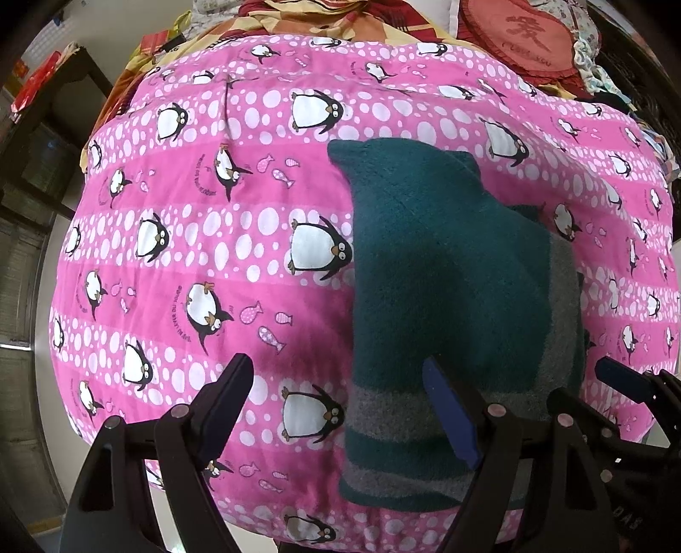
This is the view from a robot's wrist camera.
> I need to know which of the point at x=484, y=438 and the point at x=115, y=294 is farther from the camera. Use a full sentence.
Looking at the point at x=484, y=438 and the point at x=115, y=294, the one further back is the point at x=115, y=294.
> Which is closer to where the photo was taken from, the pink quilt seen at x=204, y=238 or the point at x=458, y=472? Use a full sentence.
The pink quilt seen at x=204, y=238 and the point at x=458, y=472 differ in depth, and the closer of them is the point at x=458, y=472.
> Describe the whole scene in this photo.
A folded dark teal and gray piece of knit fabric lies on a pink cover printed with penguins, fish and pale dots. Black gripper fingers reach in from the bottom of the view. Other patterned fabrics and a red cushion are at the far edge, and a dark piece of furniture stands on the floor to the left.
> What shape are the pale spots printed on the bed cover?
Round, like circles or ovals.
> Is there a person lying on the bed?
No, nobody is visible there.
